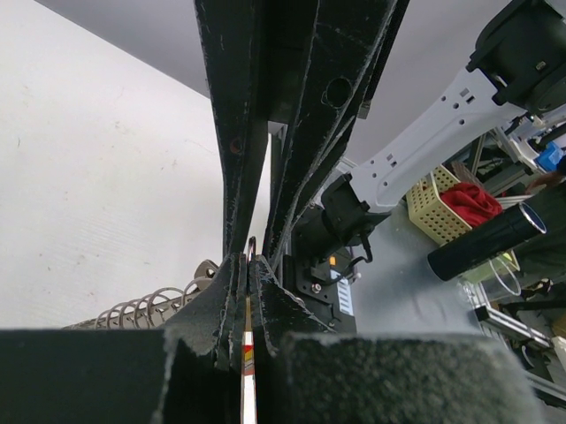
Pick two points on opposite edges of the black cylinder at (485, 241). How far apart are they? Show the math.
Physical size ≈ 6.5 cm
Edge pixels: (478, 227), (493, 257)
Size in the image = √((493 − 478)² + (257 − 227)²) = 34 px
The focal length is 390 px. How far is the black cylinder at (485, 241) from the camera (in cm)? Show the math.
Distance = focal length × physical size ÷ size in the image = 390 × 6.5 ÷ 34 = 74.6 cm
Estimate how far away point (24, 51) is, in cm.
51.7
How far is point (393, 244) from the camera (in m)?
0.800
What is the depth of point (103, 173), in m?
0.479
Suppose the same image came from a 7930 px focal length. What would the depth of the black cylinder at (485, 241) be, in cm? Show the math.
Distance = focal length × physical size ÷ size in the image = 7930 × 6.5 ÷ 34 = 1516.0 cm
